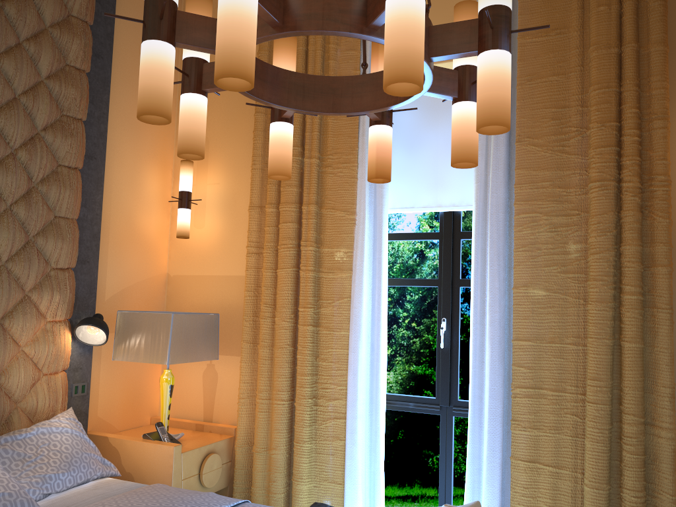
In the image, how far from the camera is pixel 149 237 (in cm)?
408

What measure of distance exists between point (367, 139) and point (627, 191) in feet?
4.84

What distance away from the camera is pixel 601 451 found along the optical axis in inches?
112

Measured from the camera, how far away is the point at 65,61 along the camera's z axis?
335 cm

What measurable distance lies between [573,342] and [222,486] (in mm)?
2281

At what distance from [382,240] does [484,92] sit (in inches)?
80.6

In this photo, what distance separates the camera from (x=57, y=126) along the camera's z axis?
129 inches

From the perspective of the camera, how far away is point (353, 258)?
3529 mm

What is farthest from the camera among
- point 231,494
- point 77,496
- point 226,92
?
point 226,92

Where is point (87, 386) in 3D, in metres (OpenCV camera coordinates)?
(-1.50, 0.72, 3.51)

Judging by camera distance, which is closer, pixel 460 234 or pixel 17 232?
pixel 17 232

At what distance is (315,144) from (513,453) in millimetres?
2121

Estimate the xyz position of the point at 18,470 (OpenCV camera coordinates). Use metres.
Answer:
(-1.52, 0.97, 2.77)

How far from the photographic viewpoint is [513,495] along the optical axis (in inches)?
121

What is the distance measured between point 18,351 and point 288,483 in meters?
1.71

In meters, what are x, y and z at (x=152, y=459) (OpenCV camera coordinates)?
(-1.05, 1.10, 3.31)

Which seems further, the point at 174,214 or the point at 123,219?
the point at 174,214

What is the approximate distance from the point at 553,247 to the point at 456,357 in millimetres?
951

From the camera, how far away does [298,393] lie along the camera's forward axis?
11.5 ft

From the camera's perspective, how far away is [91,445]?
10.4ft

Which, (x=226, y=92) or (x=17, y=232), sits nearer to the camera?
(x=17, y=232)

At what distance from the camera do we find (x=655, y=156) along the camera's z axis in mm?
2895

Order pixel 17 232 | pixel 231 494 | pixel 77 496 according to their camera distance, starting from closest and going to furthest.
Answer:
pixel 77 496 → pixel 17 232 → pixel 231 494
